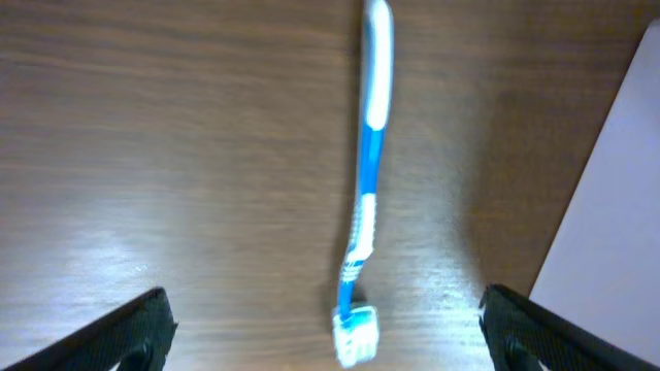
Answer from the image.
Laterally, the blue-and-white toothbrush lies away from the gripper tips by 1.5 centimeters right.
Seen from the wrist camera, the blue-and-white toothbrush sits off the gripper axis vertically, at 8.7 centimeters down.
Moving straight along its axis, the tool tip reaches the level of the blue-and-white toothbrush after 6.6 centimeters.
